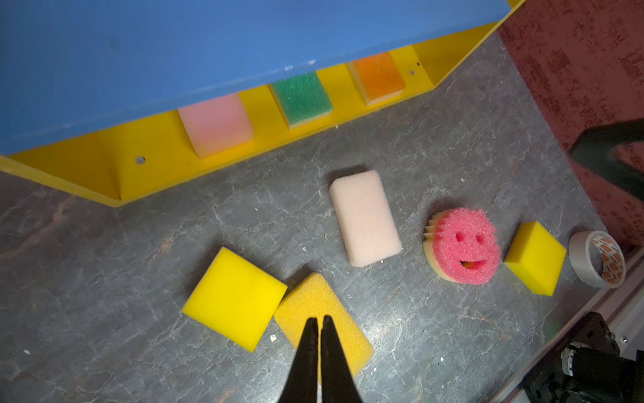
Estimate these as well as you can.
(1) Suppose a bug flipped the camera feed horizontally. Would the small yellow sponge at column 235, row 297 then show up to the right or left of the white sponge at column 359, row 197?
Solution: right
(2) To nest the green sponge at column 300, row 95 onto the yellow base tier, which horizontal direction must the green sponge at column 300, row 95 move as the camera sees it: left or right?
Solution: left
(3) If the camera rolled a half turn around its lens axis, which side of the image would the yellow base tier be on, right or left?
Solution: right
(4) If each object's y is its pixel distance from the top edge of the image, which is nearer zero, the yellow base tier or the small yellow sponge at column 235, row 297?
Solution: the yellow base tier
